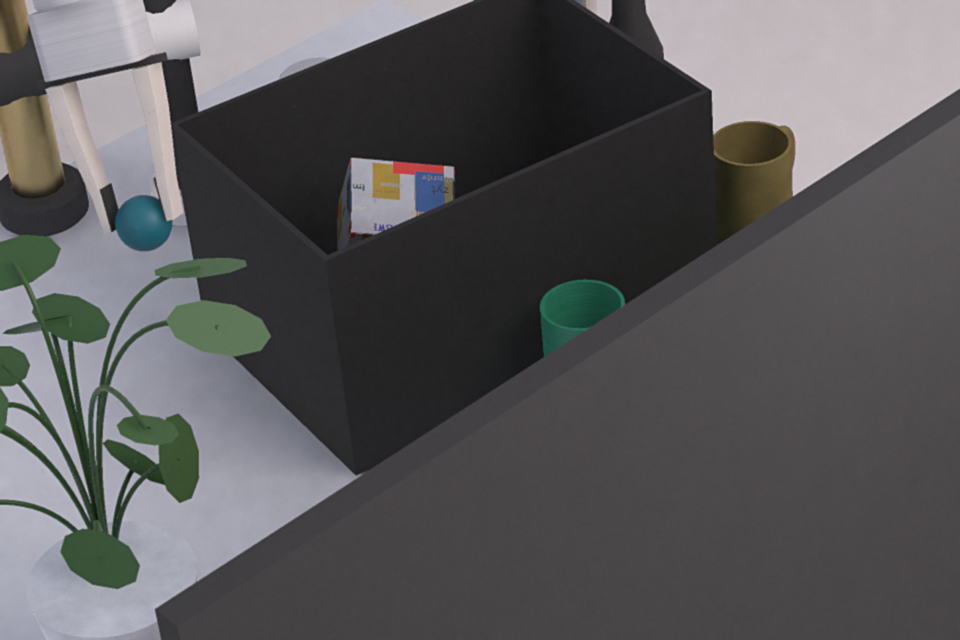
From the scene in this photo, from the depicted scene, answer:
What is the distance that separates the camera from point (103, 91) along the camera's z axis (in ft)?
13.65

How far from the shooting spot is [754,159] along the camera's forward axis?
242.1 centimetres

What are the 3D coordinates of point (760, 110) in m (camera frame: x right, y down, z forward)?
(0.421, -0.314, 3.963)

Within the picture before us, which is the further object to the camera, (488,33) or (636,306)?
(488,33)

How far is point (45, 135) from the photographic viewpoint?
8.136ft

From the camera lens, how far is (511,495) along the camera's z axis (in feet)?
5.07

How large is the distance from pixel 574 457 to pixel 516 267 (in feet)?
2.05

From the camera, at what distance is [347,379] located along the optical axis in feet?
7.01

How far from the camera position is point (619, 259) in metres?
2.25

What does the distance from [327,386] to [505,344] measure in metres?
0.16

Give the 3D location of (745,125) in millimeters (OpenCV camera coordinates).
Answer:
(241, -177, 2400)

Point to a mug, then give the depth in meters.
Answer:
(751,173), 2.347 meters

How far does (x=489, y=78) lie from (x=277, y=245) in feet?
1.20

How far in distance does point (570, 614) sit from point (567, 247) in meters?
0.62

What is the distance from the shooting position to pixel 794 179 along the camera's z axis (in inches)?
149.96

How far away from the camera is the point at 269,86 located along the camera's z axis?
7.481 feet

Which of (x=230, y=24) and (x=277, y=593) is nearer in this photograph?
(x=277, y=593)

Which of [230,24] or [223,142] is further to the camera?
[230,24]
